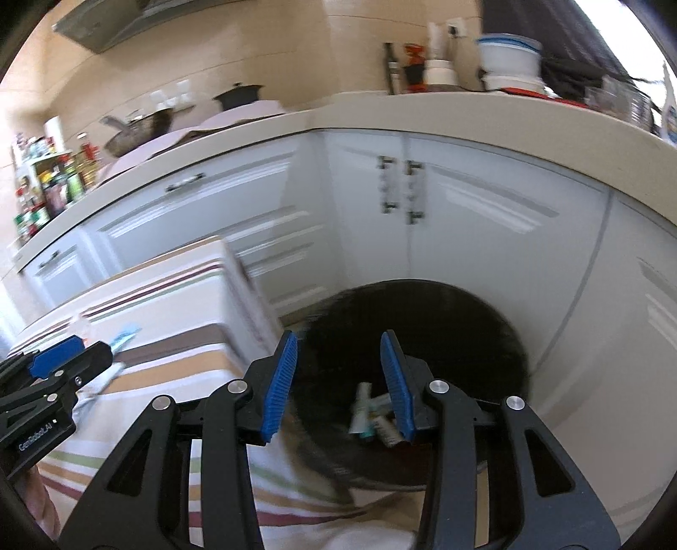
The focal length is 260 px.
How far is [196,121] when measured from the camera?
93.4cm

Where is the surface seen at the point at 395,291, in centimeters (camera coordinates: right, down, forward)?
(7.7, 2.5, 35.6)

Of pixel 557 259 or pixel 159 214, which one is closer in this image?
pixel 557 259

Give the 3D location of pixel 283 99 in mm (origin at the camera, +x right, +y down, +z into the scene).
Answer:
(-277, -852, 1056)

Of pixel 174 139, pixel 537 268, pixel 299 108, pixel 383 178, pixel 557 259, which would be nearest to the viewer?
pixel 557 259

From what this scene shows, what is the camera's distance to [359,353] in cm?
38.5

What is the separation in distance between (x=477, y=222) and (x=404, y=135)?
0.197 m

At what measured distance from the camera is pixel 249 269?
0.840 metres

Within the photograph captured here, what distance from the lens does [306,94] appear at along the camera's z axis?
94.5cm

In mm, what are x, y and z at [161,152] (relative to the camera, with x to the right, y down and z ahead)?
(-509, -345, 558)

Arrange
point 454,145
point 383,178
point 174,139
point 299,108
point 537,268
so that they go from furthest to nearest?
point 299,108
point 174,139
point 383,178
point 454,145
point 537,268

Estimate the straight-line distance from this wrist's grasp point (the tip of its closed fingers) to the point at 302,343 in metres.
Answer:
0.186

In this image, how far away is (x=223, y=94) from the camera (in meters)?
0.731

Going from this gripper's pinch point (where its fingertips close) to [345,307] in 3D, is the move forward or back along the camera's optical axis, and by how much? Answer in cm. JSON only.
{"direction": "forward", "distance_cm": 21.9}

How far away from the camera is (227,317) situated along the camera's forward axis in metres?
0.263

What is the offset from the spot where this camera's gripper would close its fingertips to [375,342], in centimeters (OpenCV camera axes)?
(5.2, 7.0, 25.7)

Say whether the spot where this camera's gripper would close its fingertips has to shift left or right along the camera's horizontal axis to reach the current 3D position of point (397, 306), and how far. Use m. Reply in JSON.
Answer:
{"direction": "right", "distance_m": 0.081}

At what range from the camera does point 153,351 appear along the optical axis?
0.694 ft

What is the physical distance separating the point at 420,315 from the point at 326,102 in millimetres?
840

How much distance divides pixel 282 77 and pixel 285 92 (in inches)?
3.40

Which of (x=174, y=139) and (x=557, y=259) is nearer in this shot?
(x=557, y=259)

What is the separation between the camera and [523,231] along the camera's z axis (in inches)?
10.40

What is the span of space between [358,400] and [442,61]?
3.111 ft

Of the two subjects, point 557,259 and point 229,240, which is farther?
point 229,240

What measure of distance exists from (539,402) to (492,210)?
0.314m

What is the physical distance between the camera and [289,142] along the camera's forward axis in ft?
2.250

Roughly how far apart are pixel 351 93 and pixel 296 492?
0.984 m
